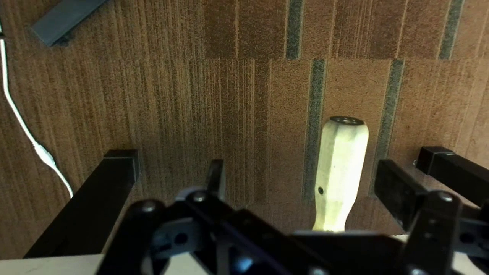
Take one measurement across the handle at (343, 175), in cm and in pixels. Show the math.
Physical size ≈ 3.4 cm
Endpoints: (316, 172), (360, 177)
Size in pixels = √((360 - 316)² + (177 - 172)²) = 44 px
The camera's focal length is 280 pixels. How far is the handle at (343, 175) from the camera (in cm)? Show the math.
Depth = focal length · physical size / size in pixels = 280 · 3.4 / 44 = 21.6 cm
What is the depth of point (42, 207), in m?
1.038
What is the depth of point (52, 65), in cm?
88.2
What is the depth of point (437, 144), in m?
1.196
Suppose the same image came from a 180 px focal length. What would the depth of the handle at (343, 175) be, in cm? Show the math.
Depth = focal length · physical size / size in pixels = 180 · 3.4 / 44 = 13.9 cm
